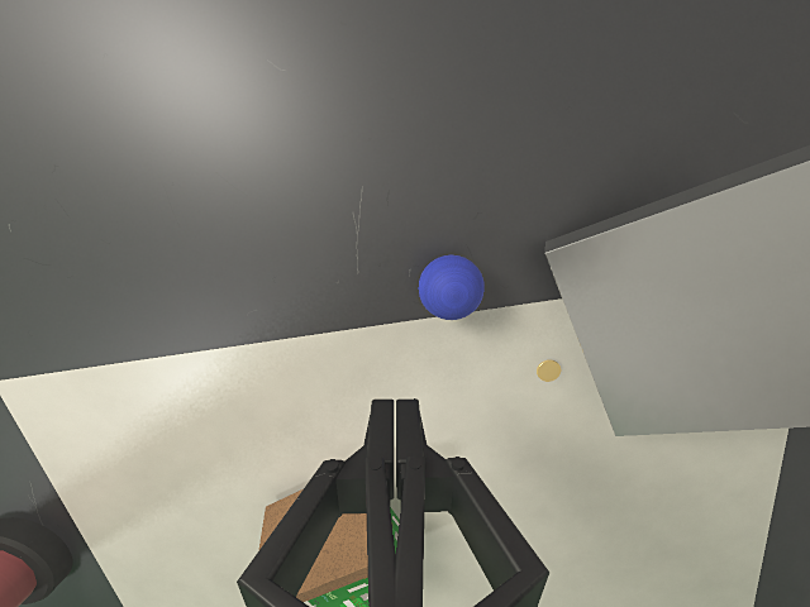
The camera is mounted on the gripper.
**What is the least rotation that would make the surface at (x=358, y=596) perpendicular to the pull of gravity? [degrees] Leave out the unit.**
0

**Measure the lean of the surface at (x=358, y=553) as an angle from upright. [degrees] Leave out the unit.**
23

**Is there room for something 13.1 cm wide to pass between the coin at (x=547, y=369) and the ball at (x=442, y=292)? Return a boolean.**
false

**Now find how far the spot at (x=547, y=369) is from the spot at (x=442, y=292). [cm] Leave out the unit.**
11.9

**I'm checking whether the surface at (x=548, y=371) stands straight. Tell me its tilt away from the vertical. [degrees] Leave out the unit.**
90

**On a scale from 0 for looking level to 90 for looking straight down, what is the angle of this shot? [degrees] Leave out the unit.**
74

